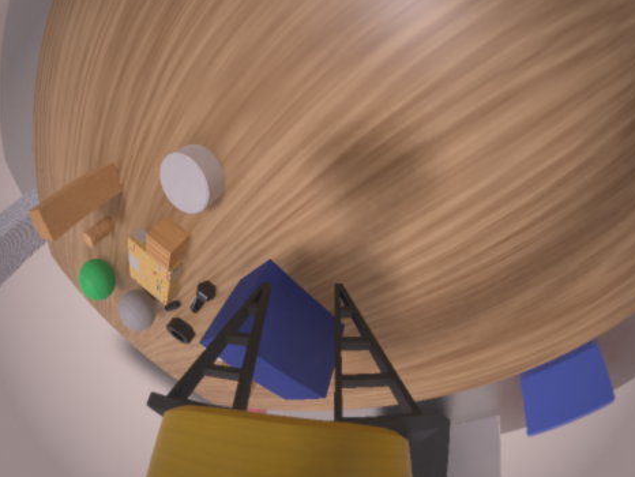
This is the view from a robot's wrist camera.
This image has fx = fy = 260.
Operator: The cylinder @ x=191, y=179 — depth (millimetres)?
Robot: Roughly 154 millimetres from the viewpoint.
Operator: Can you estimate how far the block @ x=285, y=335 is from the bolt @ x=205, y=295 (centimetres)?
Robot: Best guess: 10.7 centimetres.
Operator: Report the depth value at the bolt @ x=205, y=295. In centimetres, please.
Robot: I'd say 23.7 centimetres.
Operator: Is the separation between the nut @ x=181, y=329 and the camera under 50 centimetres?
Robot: yes
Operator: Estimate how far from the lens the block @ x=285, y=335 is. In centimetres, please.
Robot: I'd say 17.8 centimetres.
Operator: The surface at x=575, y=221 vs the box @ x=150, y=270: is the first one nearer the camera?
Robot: yes
